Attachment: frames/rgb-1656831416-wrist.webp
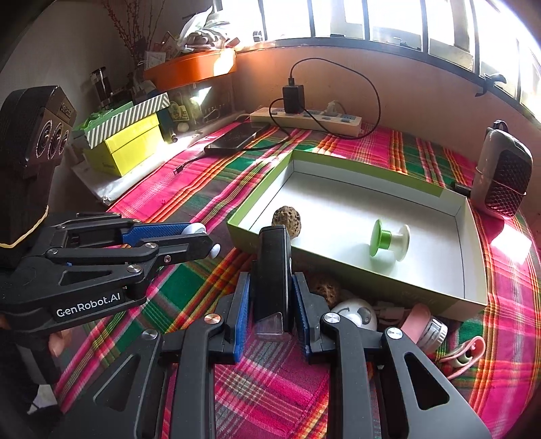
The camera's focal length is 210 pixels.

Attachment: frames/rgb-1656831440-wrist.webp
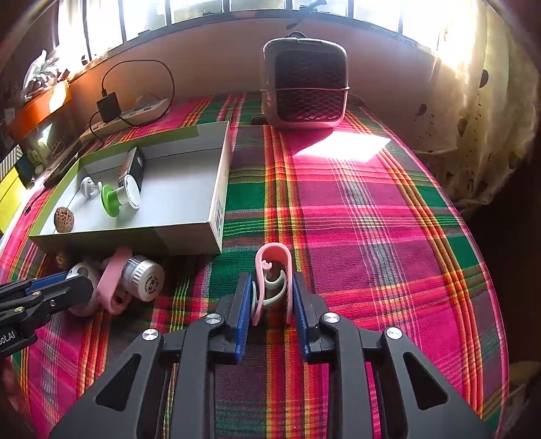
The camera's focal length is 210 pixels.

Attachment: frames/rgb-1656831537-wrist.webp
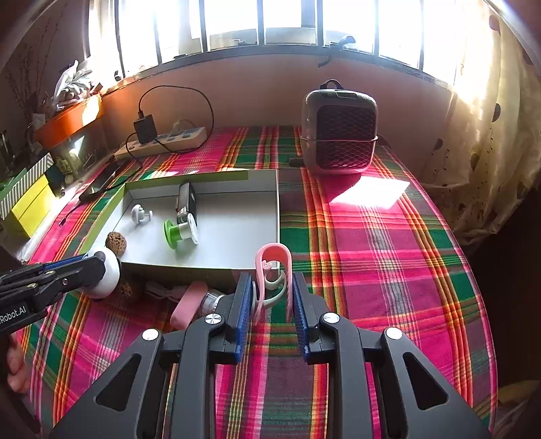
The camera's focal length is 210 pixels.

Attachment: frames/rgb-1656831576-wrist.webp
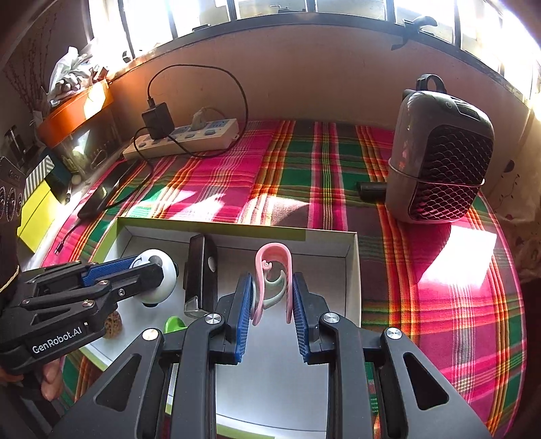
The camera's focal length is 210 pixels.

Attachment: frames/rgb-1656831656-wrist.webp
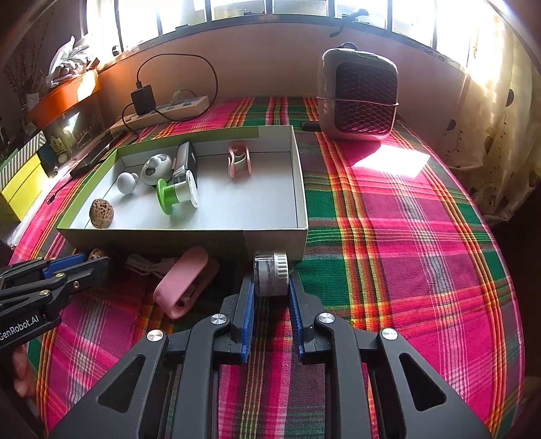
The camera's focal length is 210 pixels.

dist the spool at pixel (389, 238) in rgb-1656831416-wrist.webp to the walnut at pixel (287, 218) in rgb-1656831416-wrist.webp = 92 mm.
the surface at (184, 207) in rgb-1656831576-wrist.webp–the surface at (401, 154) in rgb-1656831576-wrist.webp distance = 232 mm.
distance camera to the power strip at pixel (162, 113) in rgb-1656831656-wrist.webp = 347 mm.
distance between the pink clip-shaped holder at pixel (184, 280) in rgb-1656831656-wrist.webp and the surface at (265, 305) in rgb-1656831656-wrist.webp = 51 mm.
